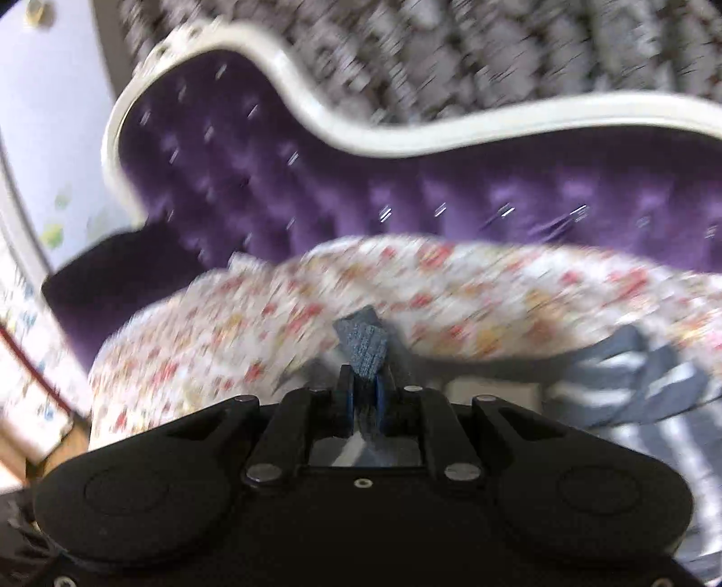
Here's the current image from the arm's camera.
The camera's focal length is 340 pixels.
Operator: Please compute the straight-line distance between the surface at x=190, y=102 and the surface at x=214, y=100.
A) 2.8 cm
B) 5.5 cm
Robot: B
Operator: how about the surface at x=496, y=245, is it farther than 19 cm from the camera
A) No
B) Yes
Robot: B
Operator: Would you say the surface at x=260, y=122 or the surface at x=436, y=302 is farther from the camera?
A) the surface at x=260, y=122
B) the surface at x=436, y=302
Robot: A
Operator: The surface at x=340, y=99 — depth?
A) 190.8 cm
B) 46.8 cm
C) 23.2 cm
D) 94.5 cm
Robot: B
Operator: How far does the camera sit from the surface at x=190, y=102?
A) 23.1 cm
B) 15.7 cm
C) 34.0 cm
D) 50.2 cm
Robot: D
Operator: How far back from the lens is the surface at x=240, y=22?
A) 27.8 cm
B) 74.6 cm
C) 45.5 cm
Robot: C
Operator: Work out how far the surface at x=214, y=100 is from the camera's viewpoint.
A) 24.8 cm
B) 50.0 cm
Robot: B
